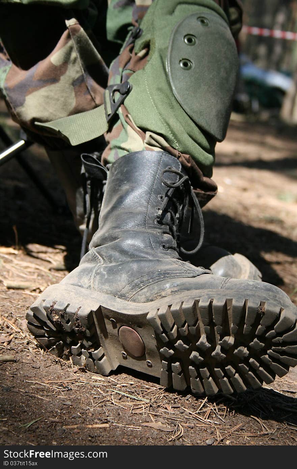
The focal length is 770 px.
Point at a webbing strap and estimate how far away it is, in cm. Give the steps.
Location: (89, 118)
Opposite edges: (56, 136), (131, 88)
Size in pixels = sqrt((131 - 56)^2 + (136 - 88)^2) = 89 px
Actual size: about 11.7 cm
Depth = focal length * actual size / size in pixels = 770 * 11.7 / 89 = 101.2 cm
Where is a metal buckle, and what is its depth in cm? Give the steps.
Location: (111, 99)
Opposite edges: (106, 119), (125, 81)
Size in pixels = sqrt((125 - 106)^2 + (119 - 81)^2) = 42 px
Actual size: about 5.5 cm
Depth = focal length * actual size / size in pixels = 770 * 5.5 / 42 = 100.8 cm
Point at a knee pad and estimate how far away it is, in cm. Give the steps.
Location: (204, 70)
Opposite edges: (196, 13), (216, 139)
Size in pixels = sqrt((216 - 196)^2 + (139 - 13)^2) = 128 px
Actual size: about 16.4 cm
Depth = focal length * actual size / size in pixels = 770 * 16.4 / 128 = 98.7 cm
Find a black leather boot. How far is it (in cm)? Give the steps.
Location: (162, 296)
Opposite edges: (92, 241), (272, 380)
Size in pixels = sqrt((272 - 92)^2 + (380 - 241)^2) = 227 px
Actual size: about 25.5 cm
Depth = focal length * actual size / size in pixels = 770 * 25.5 / 227 = 86.5 cm
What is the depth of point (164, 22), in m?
1.003
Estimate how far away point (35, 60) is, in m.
1.041
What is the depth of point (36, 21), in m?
1.020
